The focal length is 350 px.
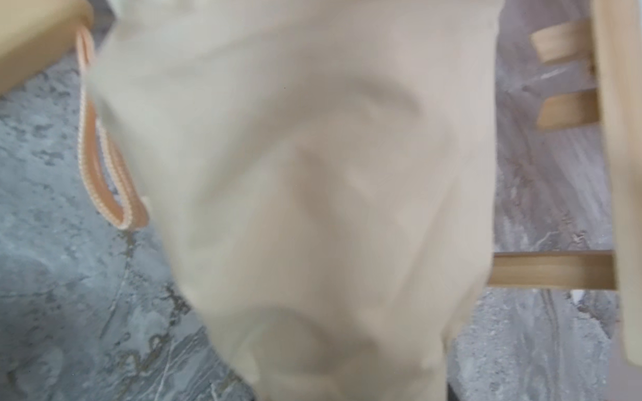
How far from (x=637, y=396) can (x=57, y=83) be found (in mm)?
414

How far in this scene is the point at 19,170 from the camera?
11.5 centimetres

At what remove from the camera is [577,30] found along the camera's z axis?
0.139m

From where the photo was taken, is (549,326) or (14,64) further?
(549,326)

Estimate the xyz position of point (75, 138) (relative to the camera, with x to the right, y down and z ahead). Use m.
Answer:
(-0.078, -0.019, 0.121)

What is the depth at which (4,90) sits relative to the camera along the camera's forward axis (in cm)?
11.0

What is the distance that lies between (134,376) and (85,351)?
0.017 meters

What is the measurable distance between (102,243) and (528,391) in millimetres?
251

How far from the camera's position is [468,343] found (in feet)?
0.645

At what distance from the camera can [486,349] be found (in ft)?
0.668

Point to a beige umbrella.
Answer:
(310, 134)

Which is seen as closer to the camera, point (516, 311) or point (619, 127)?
point (619, 127)

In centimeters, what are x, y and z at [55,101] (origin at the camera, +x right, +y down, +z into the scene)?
(-8.3, -3.0, 11.9)

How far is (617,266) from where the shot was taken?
0.401ft

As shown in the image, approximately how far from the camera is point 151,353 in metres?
0.129

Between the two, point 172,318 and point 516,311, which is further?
point 516,311

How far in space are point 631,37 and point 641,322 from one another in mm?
100

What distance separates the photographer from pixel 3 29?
95 mm
